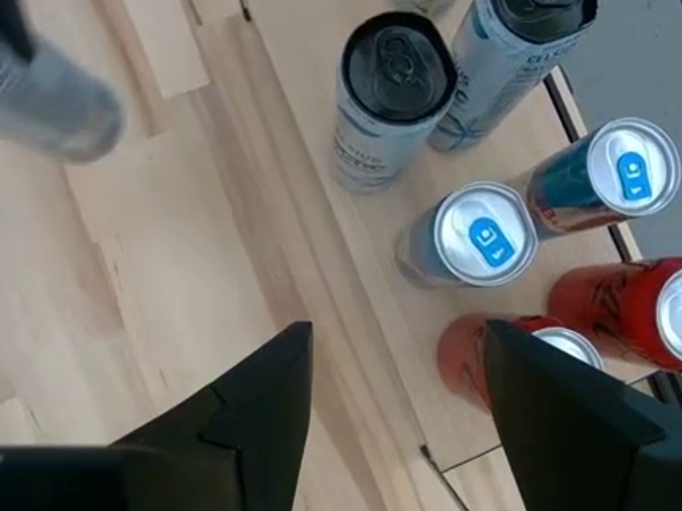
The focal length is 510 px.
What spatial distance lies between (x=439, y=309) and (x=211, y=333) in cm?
18.2

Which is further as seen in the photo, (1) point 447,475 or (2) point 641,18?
(2) point 641,18

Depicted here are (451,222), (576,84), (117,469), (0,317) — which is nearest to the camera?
(117,469)

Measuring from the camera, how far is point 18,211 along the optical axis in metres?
0.415

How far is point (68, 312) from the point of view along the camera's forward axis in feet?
1.347

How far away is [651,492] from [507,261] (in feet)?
0.669

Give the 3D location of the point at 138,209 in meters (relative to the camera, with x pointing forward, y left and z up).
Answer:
(0.421, 0.165, 0.037)

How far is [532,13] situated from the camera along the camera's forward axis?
24.4 cm

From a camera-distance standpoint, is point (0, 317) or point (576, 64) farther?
point (576, 64)

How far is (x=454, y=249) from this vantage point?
25.2 cm

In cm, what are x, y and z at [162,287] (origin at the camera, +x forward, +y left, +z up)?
(41.6, 14.4, -2.5)

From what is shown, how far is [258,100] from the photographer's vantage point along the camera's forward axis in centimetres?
43.5

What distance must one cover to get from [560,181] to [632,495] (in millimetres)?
260

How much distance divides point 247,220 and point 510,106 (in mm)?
222

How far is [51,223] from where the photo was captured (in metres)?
0.416

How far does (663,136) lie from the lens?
0.265m

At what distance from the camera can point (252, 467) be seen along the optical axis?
0.061 metres

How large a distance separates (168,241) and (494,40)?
0.290m

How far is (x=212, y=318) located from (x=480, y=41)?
0.284m

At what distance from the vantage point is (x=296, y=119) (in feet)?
1.284

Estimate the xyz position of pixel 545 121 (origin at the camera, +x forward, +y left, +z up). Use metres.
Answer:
(0.403, -0.163, 0.107)

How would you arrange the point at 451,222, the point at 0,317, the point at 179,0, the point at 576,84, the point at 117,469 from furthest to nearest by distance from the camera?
the point at 576,84
the point at 179,0
the point at 0,317
the point at 451,222
the point at 117,469

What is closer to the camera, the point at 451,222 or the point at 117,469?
the point at 117,469
